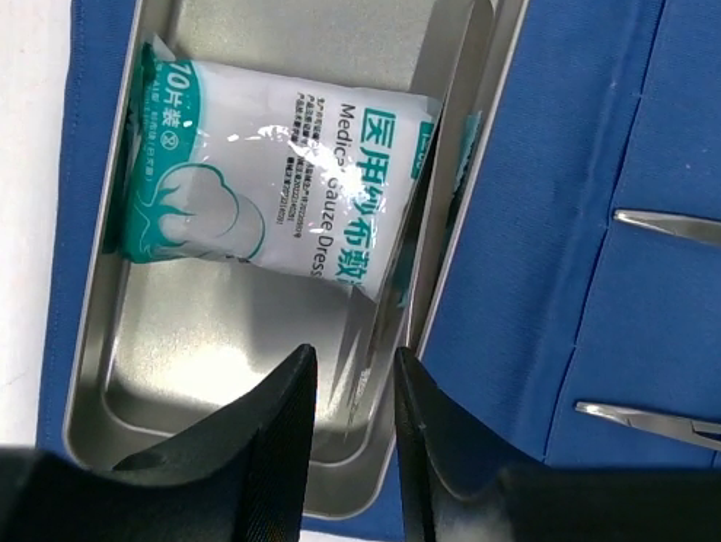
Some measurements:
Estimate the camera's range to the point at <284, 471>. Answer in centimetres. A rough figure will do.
~10 cm
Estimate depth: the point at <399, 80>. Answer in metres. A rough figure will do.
~0.17 m
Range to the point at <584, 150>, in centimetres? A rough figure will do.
~17 cm
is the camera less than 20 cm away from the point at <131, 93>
Yes
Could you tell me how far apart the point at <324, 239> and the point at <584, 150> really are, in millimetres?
~87 mm
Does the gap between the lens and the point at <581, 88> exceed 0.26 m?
No
